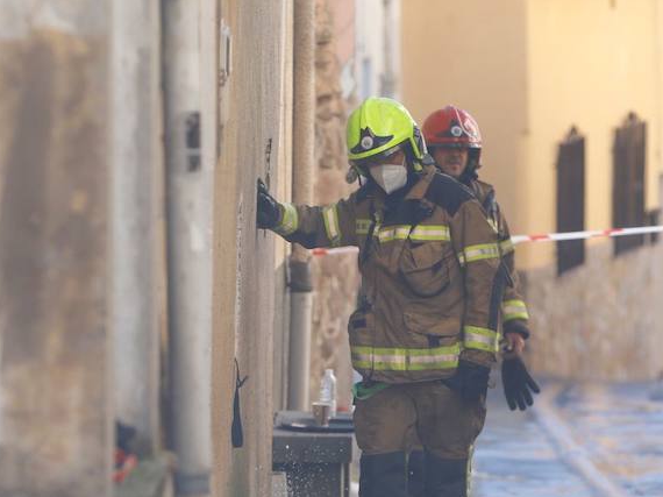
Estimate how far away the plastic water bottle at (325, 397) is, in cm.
2204.7
